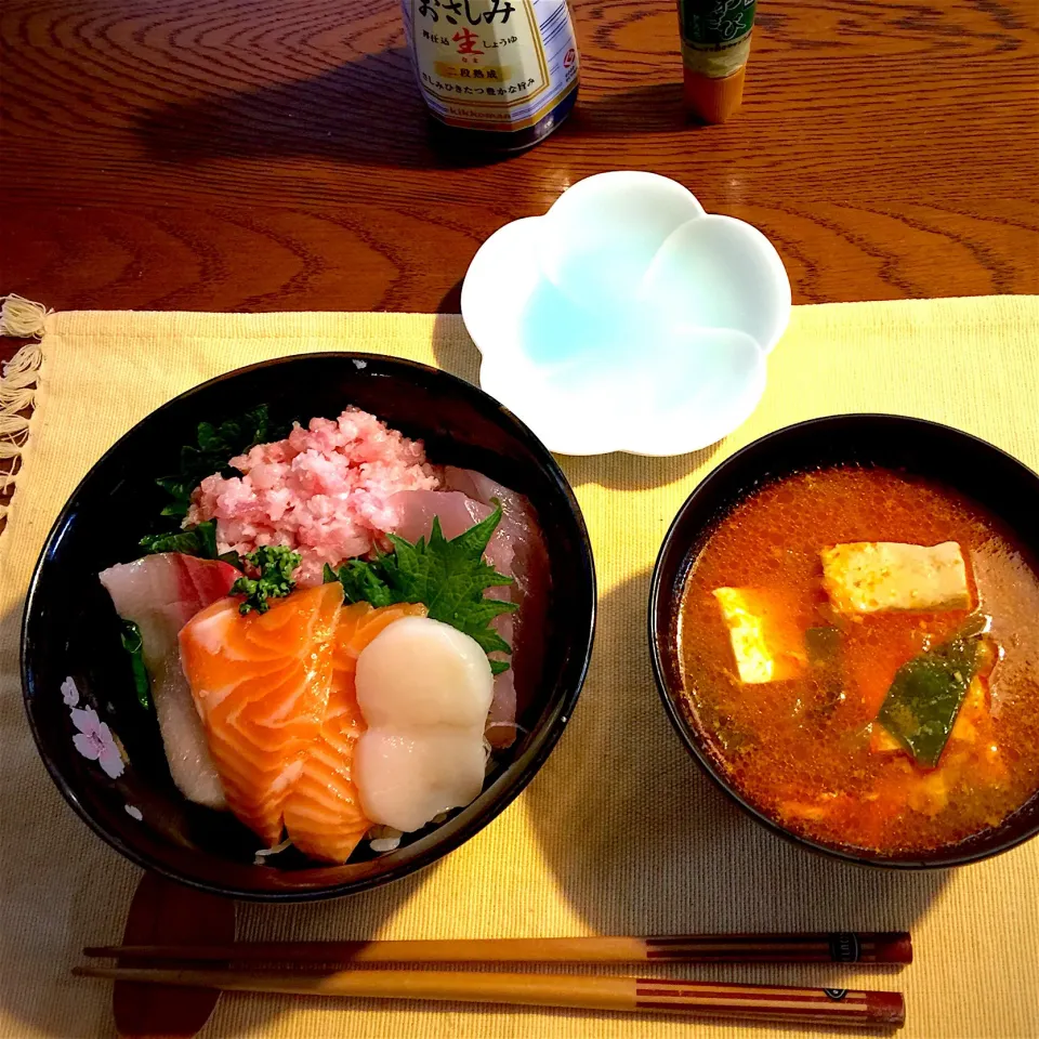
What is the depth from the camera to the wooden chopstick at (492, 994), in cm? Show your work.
Opposite edges: (88, 967), (906, 1009)
Actual size across the line of sight ≈ 22.1 cm
Size in the image = √((906 - 88)² + (1009 - 967)²) = 819 px
Focal length ≈ 1310 px
Depth = focal length · actual size / size in the image = 1310 · 22.1 / 819 = 35.3 cm
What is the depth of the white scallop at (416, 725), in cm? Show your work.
Opposite edges: (413, 616), (413, 832)
Actual size across the line of sight ≈ 5.6 cm
Size in the image = 832 - 616 = 216 px
Depth = focal length · actual size / size in the image = 1310 · 5.6 / 216 = 34.0 cm
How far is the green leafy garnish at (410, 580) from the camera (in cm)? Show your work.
Opposite edges: (325, 581), (512, 581)
Actual size across the line of sight ≈ 5.2 cm
Size in the image = 512 - 325 = 187 px
Depth = focal length · actual size / size in the image = 1310 · 5.2 / 187 = 36.4 cm
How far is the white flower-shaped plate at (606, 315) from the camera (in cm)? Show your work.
Opposite edges: (461, 308), (791, 308)
Actual size across the line of sight ≈ 10.7 cm
Size in the image = 791 - 461 = 330 px
Depth = focal length · actual size / size in the image = 1310 · 10.7 / 330 = 42.5 cm
